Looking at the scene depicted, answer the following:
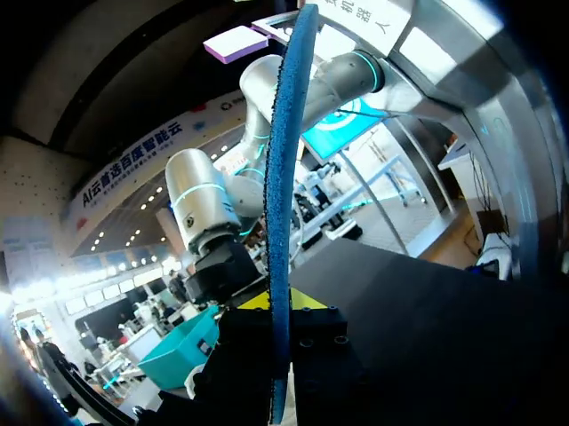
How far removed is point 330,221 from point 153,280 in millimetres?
5578

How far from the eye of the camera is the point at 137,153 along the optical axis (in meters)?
4.61

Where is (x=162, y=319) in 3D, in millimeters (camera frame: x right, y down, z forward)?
(-3508, 2984, 4021)

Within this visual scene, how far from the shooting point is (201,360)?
1.327 ft

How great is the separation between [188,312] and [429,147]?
4421mm

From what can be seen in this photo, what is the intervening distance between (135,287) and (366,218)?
673.8cm

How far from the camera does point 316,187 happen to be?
3219 mm

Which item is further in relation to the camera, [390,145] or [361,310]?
[390,145]

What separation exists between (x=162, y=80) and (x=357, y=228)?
5.72m

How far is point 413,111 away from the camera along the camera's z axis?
0.32 m

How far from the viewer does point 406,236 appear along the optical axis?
179.6 centimetres

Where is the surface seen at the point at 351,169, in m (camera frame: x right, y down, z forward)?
(0.565, -0.399, 1.449)

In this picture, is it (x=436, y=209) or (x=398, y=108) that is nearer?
(x=398, y=108)

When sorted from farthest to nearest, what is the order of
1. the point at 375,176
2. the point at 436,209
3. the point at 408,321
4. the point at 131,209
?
1. the point at 131,209
2. the point at 375,176
3. the point at 436,209
4. the point at 408,321

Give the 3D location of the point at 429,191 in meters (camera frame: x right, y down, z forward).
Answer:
(1.494, -0.266, 1.477)

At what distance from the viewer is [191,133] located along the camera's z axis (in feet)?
16.23

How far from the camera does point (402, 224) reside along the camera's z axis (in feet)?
7.07

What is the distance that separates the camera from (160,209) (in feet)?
20.68

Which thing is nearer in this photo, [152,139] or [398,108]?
[398,108]

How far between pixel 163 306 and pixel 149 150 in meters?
4.85

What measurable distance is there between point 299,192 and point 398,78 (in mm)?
2768

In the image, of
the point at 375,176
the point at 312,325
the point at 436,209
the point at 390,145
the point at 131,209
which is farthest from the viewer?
the point at 131,209

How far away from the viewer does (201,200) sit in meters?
0.26
